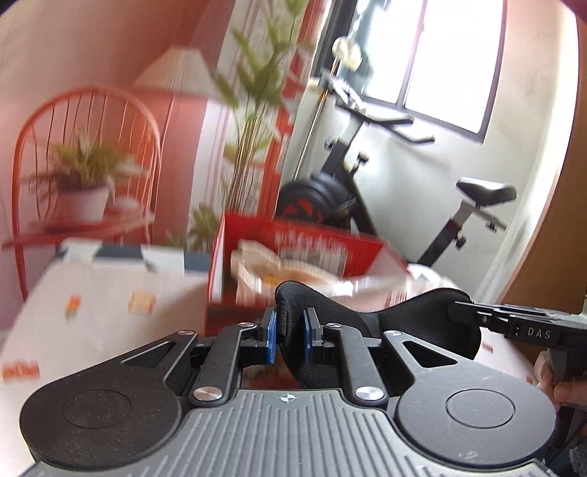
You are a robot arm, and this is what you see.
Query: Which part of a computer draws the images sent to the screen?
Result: The graphics card (GPU)
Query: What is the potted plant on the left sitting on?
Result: A red chair
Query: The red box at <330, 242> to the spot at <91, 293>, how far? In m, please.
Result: The vector from the red box at <330, 242> to the spot at <91, 293> has a length of 0.423 metres.
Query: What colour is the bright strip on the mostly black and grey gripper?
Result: Blue
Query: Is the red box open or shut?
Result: Open
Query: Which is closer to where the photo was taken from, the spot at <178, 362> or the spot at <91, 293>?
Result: Of the spot at <178, 362> and the spot at <91, 293>, the one in front from the camera's view is the spot at <178, 362>.
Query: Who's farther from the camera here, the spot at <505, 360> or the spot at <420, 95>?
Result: In this photo, of the spot at <505, 360> and the spot at <420, 95>, the more distant one is the spot at <420, 95>.
